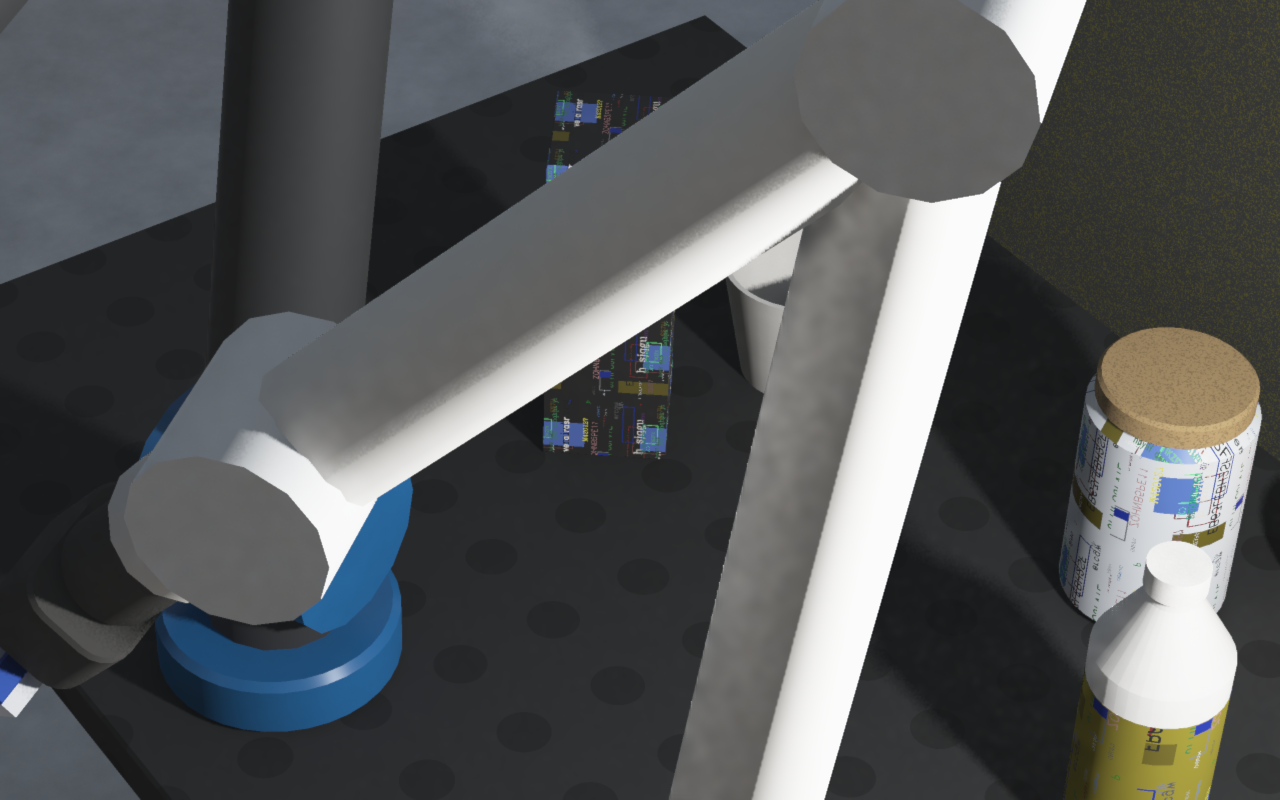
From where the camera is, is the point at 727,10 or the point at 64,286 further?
the point at 727,10

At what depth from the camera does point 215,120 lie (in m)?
3.00

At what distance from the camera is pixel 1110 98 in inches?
79.02

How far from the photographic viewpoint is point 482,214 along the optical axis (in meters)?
1.90

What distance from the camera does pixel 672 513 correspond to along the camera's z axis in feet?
5.59

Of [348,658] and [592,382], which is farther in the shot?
[592,382]

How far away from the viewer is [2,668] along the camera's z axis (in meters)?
1.17

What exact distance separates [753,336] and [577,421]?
0.366 ft

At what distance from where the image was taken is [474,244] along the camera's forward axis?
100.0 centimetres

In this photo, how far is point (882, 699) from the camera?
5.257ft

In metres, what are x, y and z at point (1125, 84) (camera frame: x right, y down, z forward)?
(0.306, -0.199, 1.989)

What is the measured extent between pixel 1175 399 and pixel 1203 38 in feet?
1.37

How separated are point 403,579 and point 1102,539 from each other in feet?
1.19

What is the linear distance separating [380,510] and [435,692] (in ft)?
0.37

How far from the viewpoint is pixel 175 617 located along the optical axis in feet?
5.19

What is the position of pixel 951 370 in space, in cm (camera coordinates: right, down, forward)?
(17.8, -1.7, 180.3)

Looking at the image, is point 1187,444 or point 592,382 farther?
point 592,382
